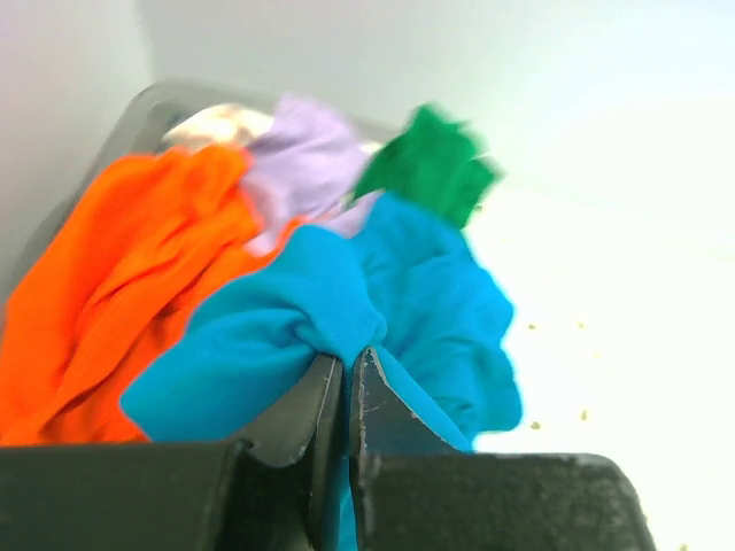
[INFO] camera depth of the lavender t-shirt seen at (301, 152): 17in
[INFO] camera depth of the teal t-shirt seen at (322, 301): 5in
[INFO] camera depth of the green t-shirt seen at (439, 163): 16in
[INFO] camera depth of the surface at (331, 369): 5in
